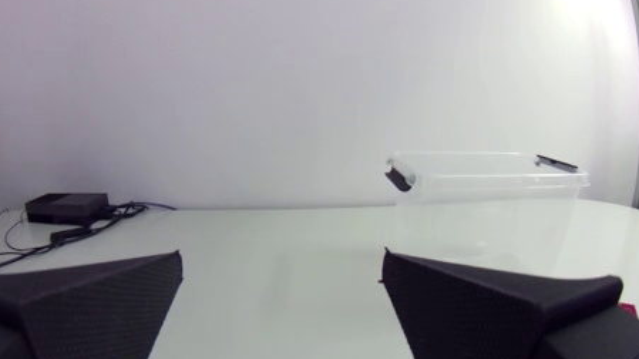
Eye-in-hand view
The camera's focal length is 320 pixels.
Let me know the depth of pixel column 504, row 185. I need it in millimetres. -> I'd estimate 327 millimetres.
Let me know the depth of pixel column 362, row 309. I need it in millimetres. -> I'd estimate 389 millimetres.
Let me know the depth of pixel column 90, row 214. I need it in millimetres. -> I'd estimate 640 millimetres.
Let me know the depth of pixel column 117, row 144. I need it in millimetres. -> I'd estimate 737 millimetres.
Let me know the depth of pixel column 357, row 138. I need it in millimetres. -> I'd estimate 787 millimetres.
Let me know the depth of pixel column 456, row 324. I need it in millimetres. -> I'd estimate 66 millimetres.
